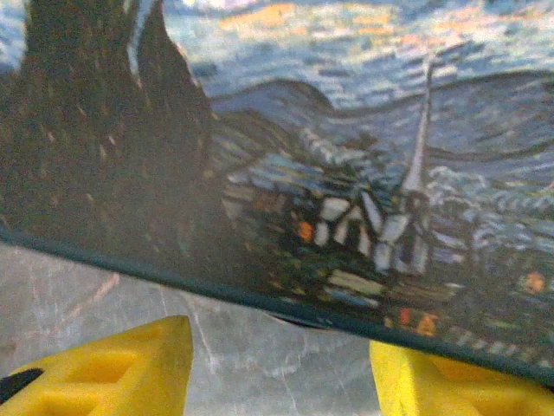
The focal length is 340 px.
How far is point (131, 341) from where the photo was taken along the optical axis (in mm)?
74

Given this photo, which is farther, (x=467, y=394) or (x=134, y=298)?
(x=134, y=298)

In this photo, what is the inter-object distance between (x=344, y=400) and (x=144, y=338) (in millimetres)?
83

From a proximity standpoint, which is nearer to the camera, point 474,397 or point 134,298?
point 474,397

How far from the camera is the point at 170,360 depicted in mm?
77

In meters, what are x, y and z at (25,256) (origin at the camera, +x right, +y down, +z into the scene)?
(-0.108, 0.022, 0.141)

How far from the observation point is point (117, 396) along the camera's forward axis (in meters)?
0.06

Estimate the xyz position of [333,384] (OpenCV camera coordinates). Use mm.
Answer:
(20, 66, 125)

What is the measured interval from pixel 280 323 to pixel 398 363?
62 mm

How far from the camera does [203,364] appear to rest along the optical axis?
13.0 centimetres

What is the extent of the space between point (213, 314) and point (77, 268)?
0.198ft

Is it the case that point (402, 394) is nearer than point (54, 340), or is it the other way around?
point (402, 394)

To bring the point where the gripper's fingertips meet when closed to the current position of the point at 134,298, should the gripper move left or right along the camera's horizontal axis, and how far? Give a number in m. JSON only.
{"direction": "left", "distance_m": 0.059}

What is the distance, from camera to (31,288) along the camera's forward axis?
0.14m

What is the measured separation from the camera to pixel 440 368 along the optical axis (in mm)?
71

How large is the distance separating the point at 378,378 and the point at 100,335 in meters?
0.11

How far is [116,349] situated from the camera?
0.07 m

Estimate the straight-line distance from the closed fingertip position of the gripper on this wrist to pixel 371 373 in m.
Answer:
0.05

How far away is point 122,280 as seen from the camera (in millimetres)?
136

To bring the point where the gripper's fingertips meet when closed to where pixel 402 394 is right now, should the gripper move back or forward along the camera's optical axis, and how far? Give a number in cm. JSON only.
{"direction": "back", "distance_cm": 2.2}

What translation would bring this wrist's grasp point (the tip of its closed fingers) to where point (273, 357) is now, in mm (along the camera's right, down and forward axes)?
(-3, 22, 34)

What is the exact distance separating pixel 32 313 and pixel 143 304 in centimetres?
4.9

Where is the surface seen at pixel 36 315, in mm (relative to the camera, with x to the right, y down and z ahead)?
(-101, 45, 139)

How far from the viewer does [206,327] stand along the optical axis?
131 millimetres

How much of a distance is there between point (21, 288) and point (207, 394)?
0.09 metres
